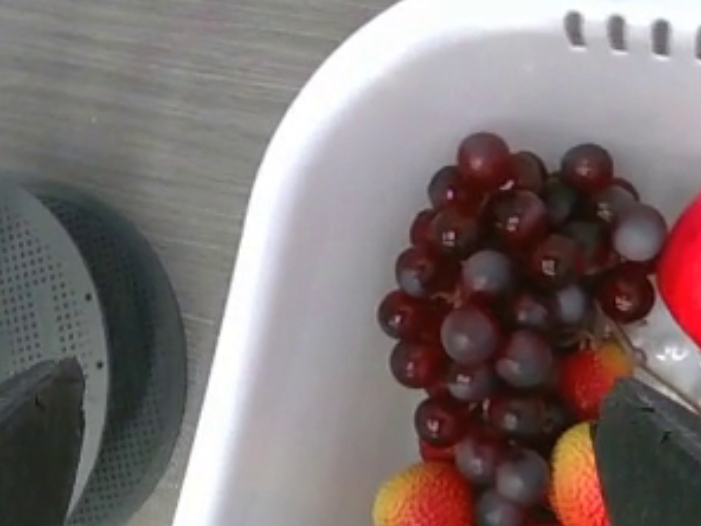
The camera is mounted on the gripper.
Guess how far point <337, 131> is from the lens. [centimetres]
28.7
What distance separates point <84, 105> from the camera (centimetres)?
48.9
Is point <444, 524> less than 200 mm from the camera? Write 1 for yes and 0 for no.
0
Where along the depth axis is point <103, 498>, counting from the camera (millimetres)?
439
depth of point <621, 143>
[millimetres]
347
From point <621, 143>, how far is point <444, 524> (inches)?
6.1
